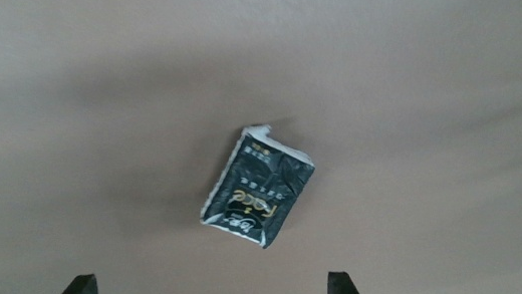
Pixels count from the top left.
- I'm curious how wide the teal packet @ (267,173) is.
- 5.4 cm
